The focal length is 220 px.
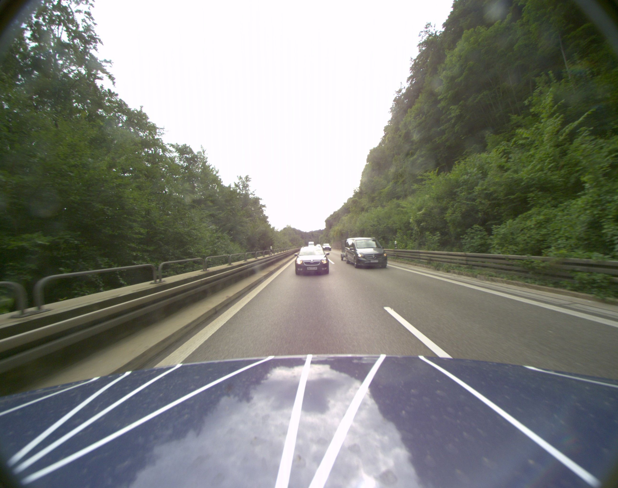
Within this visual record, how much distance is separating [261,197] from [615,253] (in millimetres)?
53313

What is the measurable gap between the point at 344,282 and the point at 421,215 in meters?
9.09

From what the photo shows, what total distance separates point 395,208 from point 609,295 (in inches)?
838

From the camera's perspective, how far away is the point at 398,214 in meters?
23.8

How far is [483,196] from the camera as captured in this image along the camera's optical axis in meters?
11.0

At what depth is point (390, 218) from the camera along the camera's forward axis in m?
24.6

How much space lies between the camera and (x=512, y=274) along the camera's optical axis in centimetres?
709

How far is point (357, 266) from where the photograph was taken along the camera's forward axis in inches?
602

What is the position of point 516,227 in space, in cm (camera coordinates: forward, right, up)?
(852, 810, 73)

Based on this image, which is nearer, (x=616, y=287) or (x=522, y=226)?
(x=616, y=287)

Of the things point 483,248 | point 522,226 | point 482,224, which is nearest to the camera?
point 522,226

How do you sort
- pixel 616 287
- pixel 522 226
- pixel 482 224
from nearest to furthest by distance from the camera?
1. pixel 616 287
2. pixel 522 226
3. pixel 482 224

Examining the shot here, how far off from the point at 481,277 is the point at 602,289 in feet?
10.5

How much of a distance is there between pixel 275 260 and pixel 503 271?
42.7 feet

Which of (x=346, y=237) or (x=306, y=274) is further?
(x=346, y=237)

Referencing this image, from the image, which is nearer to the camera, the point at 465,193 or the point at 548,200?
the point at 548,200

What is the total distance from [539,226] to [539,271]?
265cm

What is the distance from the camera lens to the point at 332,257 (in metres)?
25.0

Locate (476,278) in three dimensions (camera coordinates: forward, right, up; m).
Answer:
(8.25, 6.33, -1.20)

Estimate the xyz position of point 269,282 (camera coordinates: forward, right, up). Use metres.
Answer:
(10.03, -1.88, -1.66)

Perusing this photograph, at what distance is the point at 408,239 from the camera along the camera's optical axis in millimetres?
18474

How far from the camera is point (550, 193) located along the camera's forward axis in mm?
9738

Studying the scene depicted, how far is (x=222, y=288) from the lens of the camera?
23.9ft
